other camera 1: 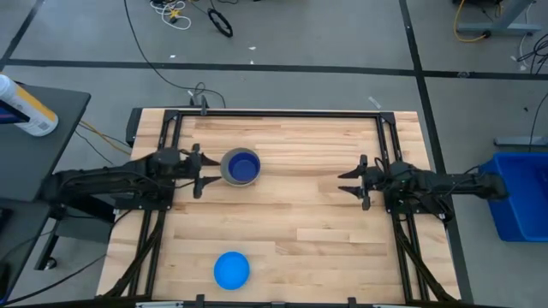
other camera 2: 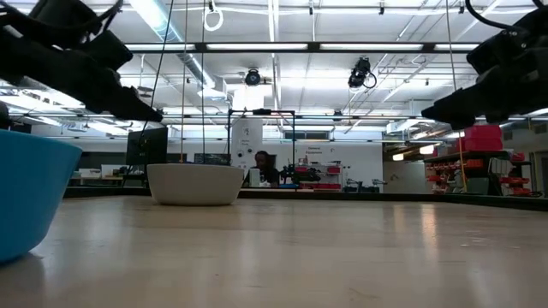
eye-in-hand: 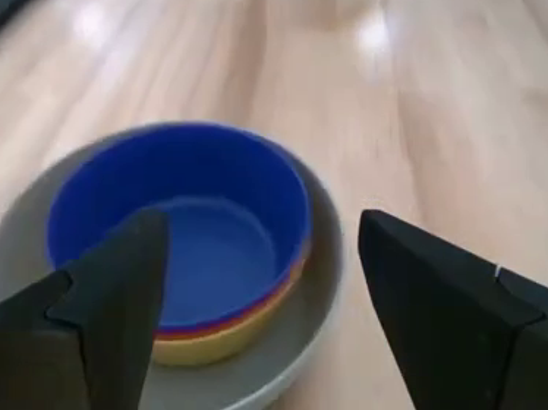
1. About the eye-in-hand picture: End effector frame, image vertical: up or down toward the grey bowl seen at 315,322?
Go down.
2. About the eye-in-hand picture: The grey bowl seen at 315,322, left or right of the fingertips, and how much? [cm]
Around 2.3 centimetres to the right.
